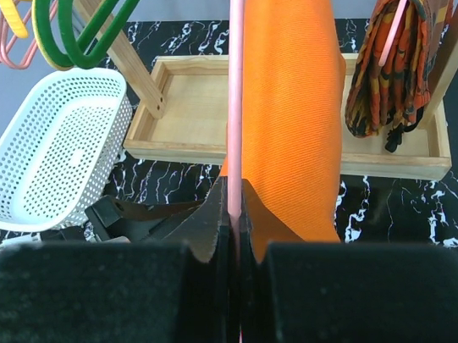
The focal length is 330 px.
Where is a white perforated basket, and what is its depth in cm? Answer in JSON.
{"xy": [46, 168], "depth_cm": 71.1}
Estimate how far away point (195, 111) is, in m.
0.711
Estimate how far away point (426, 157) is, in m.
0.510
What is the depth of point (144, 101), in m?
0.670
